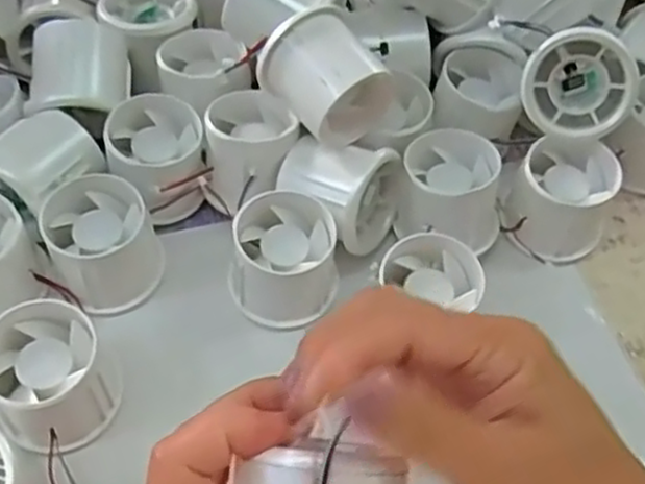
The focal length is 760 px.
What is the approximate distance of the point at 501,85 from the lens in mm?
450

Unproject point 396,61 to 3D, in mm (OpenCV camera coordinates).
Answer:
(43, -106, 442)

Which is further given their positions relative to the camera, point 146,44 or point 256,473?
point 146,44

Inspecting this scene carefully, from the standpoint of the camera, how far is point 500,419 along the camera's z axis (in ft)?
0.75

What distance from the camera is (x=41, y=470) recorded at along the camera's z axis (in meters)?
0.34

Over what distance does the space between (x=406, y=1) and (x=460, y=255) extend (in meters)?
0.16

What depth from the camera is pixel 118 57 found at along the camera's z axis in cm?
43.5

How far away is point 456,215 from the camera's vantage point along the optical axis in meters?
0.40

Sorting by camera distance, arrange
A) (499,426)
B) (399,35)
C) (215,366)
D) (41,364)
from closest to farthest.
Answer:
(499,426) < (41,364) < (215,366) < (399,35)

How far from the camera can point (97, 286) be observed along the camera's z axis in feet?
1.23

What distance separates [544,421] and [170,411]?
20.6 cm

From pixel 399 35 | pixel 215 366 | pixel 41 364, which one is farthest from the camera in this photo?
pixel 399 35

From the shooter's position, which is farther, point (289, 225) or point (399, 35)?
point (399, 35)

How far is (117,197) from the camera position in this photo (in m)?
0.39

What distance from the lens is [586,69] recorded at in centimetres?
40.3

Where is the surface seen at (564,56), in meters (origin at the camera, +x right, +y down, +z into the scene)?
(0.129, -0.099, 0.403)

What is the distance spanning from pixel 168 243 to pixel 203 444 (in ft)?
0.65

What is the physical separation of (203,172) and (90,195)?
0.06 m

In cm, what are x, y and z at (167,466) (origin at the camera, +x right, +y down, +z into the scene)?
(-4.6, 6.6, 22.3)

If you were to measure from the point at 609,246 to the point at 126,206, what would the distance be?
27.2cm

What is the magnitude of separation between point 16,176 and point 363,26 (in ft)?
0.69

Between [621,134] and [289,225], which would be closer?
[289,225]

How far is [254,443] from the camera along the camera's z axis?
23.2 cm
